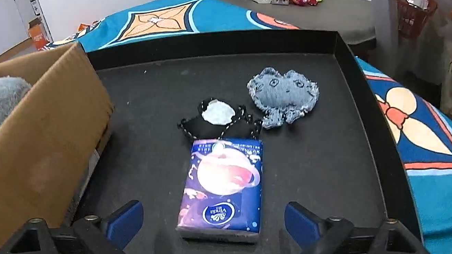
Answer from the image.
Q1. check: width of the blue tissue pack at <222, 194> < 9 cm?
A1. yes

Q2. Distance from the blue tissue pack at <222, 194> to the grey plush at <284, 97> in cm? Leave out the unit.
A2. 11.0

Q3. Say which is more distant from the camera: the grey plush at <284, 97> or the box at <29, 172>.
A3. grey plush

